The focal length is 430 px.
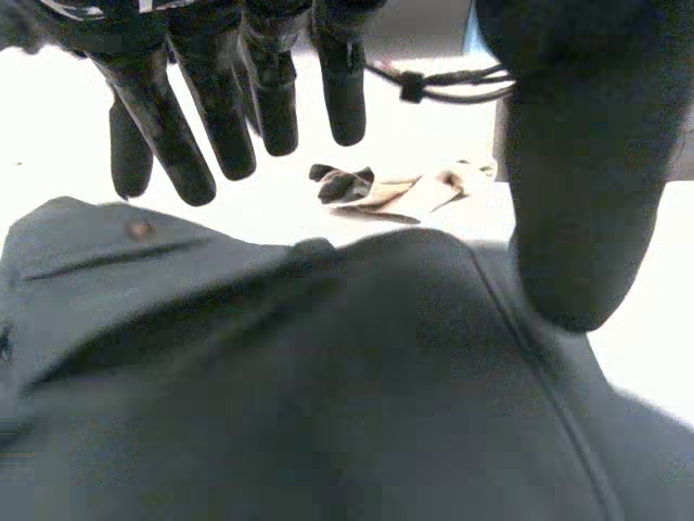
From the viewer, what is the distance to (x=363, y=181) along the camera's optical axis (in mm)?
568

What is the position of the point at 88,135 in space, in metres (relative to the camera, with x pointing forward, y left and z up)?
(0.661, 0.407, 0.202)

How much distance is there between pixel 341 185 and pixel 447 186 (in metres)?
0.151

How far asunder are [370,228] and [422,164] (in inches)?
4.41

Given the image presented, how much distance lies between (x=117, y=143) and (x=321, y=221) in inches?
15.21

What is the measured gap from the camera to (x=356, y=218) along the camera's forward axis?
605 mm

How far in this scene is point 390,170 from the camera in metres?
0.539

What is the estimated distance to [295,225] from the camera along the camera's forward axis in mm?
638

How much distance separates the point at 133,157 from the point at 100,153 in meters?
0.499

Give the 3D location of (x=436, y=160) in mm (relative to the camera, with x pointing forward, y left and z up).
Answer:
(583, -121, 143)

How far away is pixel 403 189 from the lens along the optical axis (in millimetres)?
537

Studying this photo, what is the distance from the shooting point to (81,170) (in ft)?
2.171

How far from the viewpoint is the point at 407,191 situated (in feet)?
1.783

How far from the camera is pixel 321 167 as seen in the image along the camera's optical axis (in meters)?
0.636

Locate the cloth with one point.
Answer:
[324, 381]
